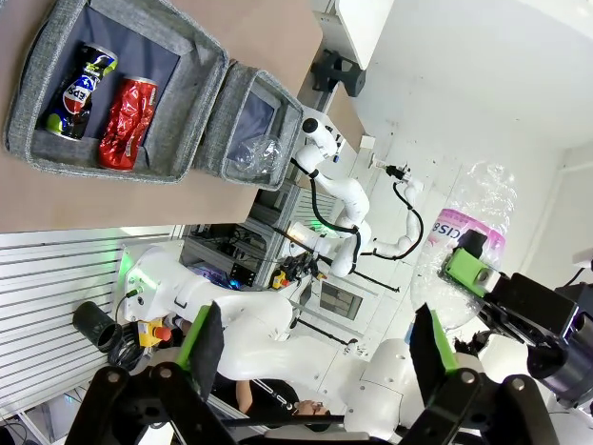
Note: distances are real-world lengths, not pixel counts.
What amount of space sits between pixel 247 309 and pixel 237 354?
0.125 m

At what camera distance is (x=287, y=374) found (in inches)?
27.38

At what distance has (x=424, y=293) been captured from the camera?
0.857 feet

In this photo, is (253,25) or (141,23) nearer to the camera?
(141,23)

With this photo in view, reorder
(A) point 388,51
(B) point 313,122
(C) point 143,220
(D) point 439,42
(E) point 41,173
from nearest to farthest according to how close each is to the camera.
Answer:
(E) point 41,173
(C) point 143,220
(B) point 313,122
(D) point 439,42
(A) point 388,51

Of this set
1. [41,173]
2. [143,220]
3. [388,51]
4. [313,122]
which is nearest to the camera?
[41,173]

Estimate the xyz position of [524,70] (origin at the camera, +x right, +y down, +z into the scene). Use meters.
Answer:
(1.690, -1.137, 1.997)

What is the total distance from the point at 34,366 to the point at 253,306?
1.807 ft

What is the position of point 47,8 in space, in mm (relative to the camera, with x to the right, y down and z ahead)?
(-275, -237, 252)

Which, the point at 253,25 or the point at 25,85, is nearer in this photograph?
the point at 25,85

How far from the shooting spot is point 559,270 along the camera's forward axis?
7.487 feet

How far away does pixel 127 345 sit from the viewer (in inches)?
33.75

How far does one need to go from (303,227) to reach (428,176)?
197.2cm

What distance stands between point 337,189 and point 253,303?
0.880 metres

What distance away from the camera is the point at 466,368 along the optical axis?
0.303 ft

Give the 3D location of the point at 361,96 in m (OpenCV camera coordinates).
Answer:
(0.710, -1.388, 3.604)

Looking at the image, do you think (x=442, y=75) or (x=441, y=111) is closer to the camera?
(x=442, y=75)

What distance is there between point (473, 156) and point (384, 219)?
115.0cm

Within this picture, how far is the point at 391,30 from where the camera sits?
2477 mm

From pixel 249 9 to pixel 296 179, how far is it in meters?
1.408

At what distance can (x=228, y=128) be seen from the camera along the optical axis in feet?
1.952

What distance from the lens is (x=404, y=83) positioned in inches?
131.86

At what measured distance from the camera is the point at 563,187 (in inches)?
102.31
